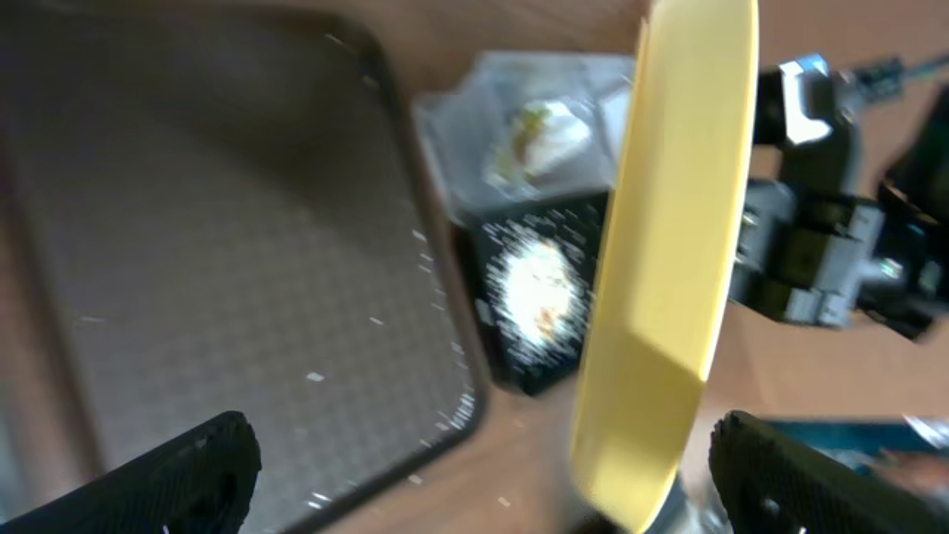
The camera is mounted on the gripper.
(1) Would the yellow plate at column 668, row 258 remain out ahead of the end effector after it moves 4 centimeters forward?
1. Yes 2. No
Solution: 2
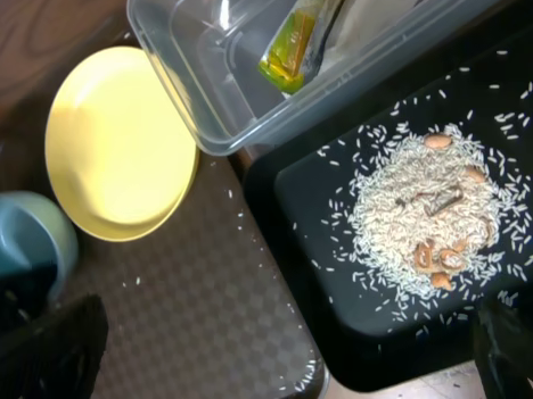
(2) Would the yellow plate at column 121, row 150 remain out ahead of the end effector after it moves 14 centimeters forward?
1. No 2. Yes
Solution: 2
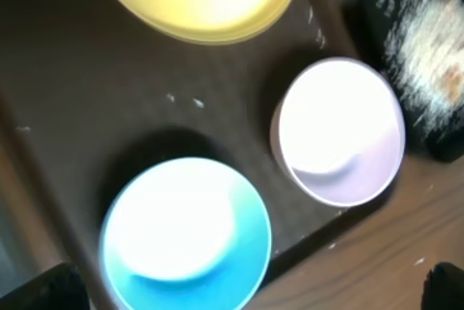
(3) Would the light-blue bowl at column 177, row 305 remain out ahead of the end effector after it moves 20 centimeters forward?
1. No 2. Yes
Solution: 1
